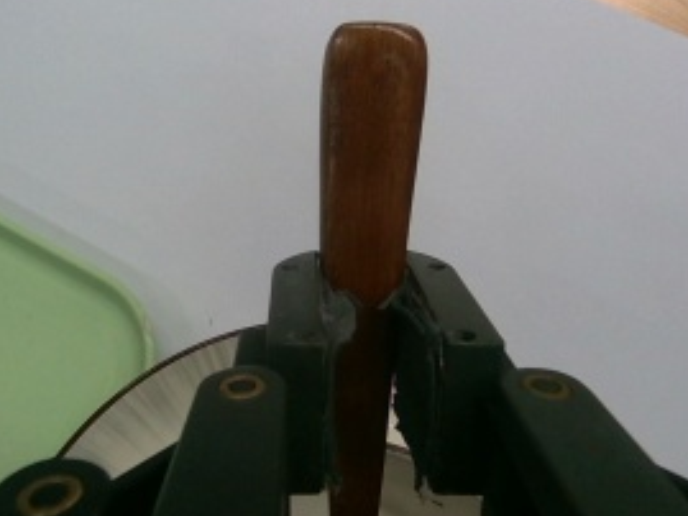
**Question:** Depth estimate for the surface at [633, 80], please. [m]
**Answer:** Around 0.275m

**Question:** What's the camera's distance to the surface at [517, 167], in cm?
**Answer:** Around 24.7cm

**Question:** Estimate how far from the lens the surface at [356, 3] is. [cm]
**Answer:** Around 27.1cm

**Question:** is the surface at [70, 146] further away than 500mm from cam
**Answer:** No

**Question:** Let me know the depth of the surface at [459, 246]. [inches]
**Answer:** Around 9.0in

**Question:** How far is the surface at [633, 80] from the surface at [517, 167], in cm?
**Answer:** Around 8.2cm

